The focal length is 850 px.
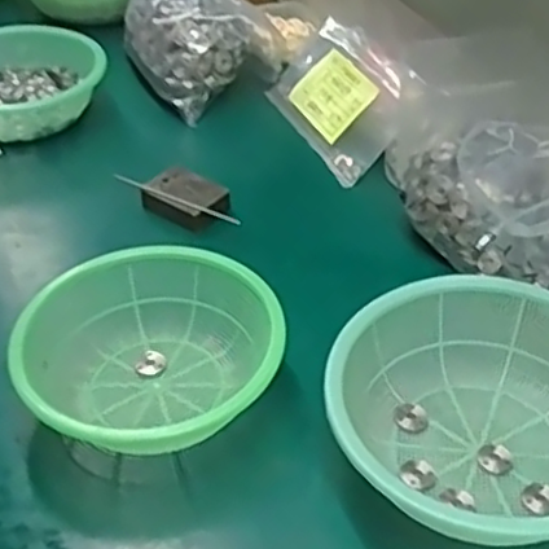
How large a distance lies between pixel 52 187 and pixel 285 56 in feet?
0.937

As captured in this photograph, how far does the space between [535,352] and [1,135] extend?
0.519 m

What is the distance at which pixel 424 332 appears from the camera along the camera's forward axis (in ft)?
1.838

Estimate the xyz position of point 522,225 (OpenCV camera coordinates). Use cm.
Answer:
(15.7, -3.1, 52.7)

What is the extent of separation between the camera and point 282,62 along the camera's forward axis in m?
0.887

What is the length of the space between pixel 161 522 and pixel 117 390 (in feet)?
0.305

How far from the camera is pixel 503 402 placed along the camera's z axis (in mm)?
551

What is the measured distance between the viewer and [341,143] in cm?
76.8

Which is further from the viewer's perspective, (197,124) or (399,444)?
(197,124)

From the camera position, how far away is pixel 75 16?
3.422 feet

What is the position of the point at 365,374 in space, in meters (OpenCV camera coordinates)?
(0.059, 0.064, 0.540)

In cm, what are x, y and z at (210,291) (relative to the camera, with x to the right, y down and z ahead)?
(-4.5, 1.2, 60.0)

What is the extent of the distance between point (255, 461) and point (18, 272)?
0.272 metres

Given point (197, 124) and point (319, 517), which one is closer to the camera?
point (319, 517)

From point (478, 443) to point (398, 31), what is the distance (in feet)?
1.405

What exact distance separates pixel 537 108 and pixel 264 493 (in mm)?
340

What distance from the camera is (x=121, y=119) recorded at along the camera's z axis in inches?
32.72

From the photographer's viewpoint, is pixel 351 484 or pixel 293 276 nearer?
pixel 351 484

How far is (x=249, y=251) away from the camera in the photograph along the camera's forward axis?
0.676 meters

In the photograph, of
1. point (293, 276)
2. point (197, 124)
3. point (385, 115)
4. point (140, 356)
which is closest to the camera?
point (140, 356)

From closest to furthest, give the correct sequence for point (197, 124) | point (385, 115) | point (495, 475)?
point (495, 475) < point (385, 115) < point (197, 124)

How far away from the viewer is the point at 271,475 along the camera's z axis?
0.521m

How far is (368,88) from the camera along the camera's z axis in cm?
77.6
